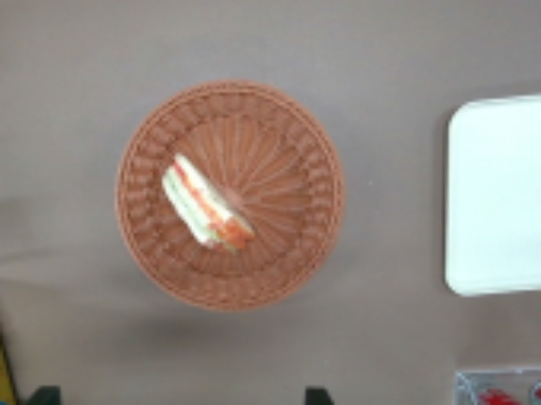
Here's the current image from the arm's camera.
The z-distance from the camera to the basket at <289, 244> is 22.9 inches.
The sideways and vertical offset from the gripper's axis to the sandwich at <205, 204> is 0.0 inches to the right and 2.6 inches up.
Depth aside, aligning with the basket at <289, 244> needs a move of 4.6 inches to the right and 0.2 inches up.
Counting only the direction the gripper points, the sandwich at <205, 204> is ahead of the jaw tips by 13.0 inches.
